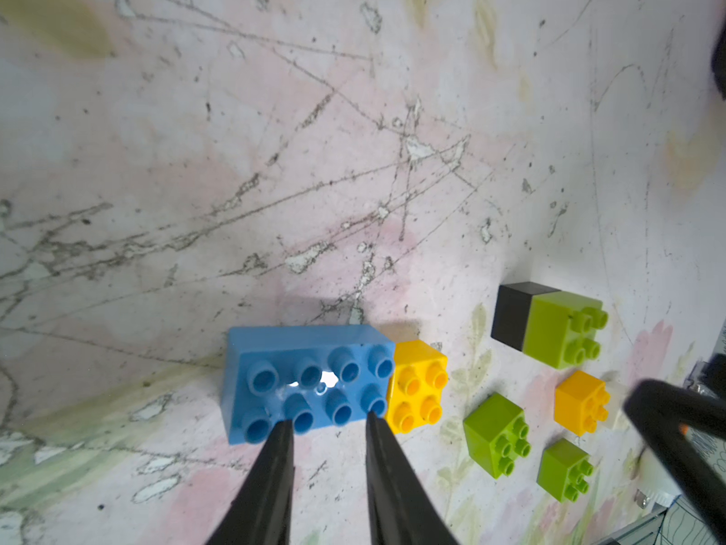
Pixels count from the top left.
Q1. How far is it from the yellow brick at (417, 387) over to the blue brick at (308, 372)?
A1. 54mm.

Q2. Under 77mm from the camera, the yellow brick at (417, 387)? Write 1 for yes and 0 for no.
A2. 0

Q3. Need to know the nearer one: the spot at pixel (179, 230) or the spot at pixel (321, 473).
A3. The spot at pixel (179, 230).

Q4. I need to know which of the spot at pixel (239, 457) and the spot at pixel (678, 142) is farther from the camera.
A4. The spot at pixel (678, 142).

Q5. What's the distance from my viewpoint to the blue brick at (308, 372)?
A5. 103mm.

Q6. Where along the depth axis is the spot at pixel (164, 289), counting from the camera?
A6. 92mm.

